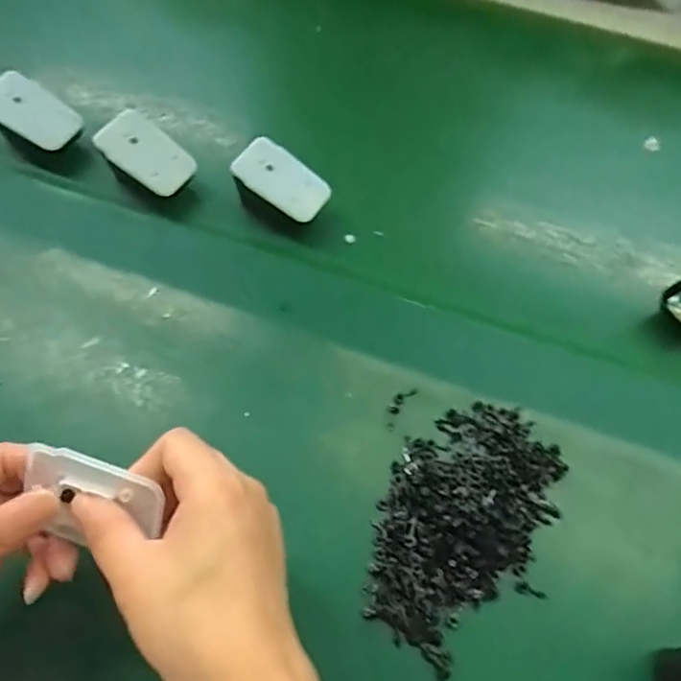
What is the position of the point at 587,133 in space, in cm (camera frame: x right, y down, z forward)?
(32.5, -27.2, 74.7)

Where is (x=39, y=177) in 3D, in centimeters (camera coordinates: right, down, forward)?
(-23.3, -12.6, 44.1)

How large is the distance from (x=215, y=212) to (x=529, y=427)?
291mm

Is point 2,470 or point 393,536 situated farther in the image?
point 393,536

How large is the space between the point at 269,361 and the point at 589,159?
2.063 feet

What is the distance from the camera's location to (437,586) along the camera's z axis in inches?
12.36

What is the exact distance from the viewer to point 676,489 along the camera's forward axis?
1.181 feet

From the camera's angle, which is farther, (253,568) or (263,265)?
(263,265)

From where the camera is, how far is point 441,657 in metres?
0.30

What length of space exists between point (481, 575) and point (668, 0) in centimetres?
57.0

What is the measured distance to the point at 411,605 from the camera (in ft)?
1.02

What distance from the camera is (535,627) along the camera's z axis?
0.32 meters

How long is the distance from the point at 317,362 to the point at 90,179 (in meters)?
0.23

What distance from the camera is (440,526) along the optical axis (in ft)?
1.07

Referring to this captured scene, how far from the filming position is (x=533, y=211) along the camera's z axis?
87.7 cm

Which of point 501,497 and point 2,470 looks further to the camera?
point 501,497

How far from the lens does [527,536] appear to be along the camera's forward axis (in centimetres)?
33.3

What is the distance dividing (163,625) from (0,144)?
392 mm

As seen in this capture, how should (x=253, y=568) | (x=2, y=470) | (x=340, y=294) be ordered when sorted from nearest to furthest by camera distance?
(x=253, y=568) → (x=2, y=470) → (x=340, y=294)

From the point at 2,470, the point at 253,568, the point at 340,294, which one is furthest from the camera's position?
the point at 340,294

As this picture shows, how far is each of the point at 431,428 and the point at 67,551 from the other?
213mm

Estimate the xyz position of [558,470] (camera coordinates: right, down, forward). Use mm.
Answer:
(135, 80, 351)

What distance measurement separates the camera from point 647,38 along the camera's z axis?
60.3 centimetres
